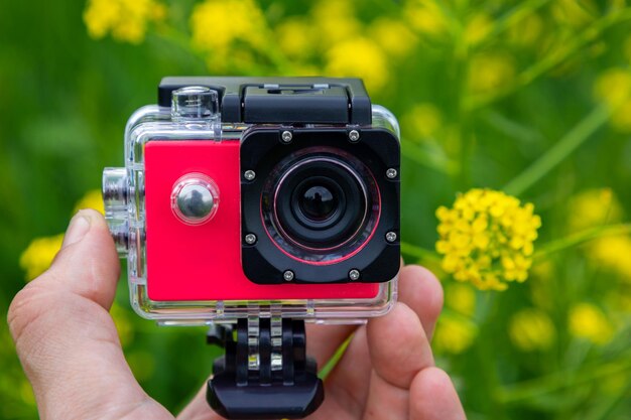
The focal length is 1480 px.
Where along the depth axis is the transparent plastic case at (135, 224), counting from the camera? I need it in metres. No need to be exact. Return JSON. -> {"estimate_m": 0.37}
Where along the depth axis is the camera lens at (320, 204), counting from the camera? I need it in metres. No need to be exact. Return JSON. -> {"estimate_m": 0.36}
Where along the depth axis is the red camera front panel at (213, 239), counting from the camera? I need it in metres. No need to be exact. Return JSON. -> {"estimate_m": 0.37}
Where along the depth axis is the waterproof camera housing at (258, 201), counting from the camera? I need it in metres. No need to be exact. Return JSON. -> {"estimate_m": 0.36}
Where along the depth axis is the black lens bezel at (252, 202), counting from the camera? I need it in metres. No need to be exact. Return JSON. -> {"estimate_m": 0.36}
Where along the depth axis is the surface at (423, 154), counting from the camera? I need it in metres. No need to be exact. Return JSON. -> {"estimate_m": 0.46}
